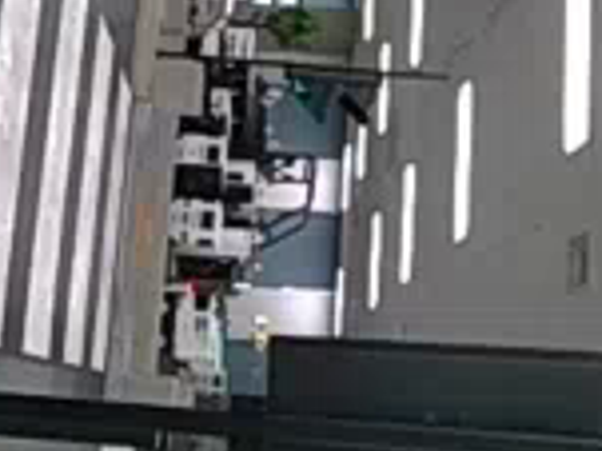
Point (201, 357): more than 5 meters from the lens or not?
yes
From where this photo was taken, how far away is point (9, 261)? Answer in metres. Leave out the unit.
3.76
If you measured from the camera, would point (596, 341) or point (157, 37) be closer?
point (596, 341)
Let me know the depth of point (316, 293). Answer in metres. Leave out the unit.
10.57
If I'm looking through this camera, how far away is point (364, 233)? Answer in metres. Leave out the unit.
10.02
